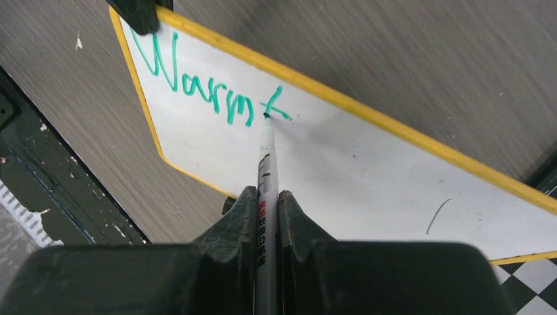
- depth of point (399,113): 0.317m
- point (258,41) depth (from camera): 0.321m
- point (387,61) distance from lens: 0.310m
- point (330,104) vs point (166,127) nearer camera: point (330,104)
- depth reading for point (286,199): 0.123m
- true distance point (286,199) to point (399,113): 0.246m
